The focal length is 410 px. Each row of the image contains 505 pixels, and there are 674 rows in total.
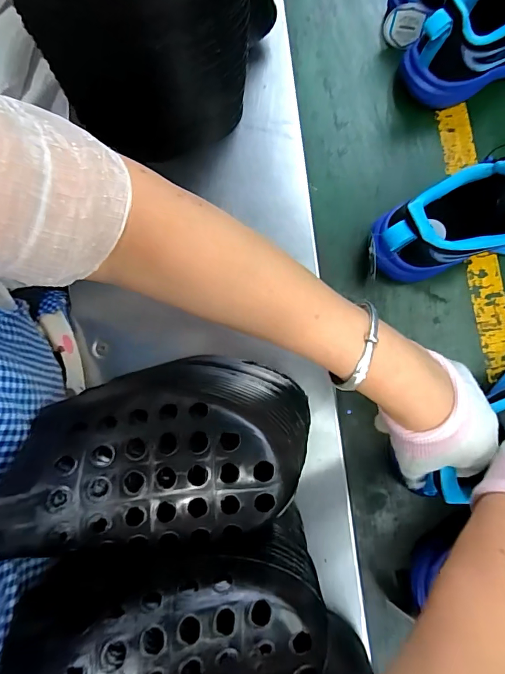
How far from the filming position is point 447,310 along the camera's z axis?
408 mm

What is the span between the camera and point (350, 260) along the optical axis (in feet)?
1.382

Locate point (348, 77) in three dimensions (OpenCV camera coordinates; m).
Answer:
(0.107, -0.289, 0.421)

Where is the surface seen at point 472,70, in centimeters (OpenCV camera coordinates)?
(21.8, -26.3, 36.3)

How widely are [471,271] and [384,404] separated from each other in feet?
0.789

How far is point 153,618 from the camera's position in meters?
0.206

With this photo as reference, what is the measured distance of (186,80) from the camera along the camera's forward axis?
0.319 metres

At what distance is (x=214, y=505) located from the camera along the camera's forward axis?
221mm

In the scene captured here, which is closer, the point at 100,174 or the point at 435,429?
the point at 100,174

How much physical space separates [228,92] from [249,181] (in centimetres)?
8.6

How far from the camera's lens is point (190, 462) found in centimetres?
22.4

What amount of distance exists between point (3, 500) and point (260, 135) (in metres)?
0.365

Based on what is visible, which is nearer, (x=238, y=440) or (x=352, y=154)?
(x=238, y=440)

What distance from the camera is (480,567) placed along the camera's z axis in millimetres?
214

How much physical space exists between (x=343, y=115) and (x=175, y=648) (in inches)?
17.77

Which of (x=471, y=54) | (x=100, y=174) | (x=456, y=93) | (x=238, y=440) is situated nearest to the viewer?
(x=100, y=174)

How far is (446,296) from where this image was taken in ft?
1.346

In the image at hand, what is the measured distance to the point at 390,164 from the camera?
0.431 metres

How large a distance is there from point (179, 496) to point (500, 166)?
32.8 cm

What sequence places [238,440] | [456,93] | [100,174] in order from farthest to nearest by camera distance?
[456,93] > [238,440] > [100,174]

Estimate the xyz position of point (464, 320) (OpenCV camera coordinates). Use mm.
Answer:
(219, -19, 408)

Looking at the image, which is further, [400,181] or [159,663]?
[400,181]

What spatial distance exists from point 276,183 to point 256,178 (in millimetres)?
21
